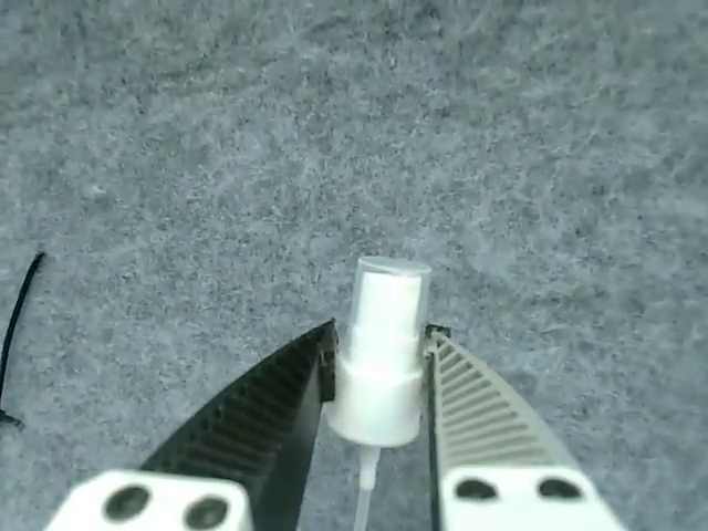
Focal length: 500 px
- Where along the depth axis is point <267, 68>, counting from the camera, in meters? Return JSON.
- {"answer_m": 0.156}
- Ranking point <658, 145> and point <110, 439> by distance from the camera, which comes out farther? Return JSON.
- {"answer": "point <110, 439>"}
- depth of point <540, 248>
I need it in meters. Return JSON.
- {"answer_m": 0.145}
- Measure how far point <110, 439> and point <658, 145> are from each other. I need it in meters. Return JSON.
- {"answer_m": 0.213}
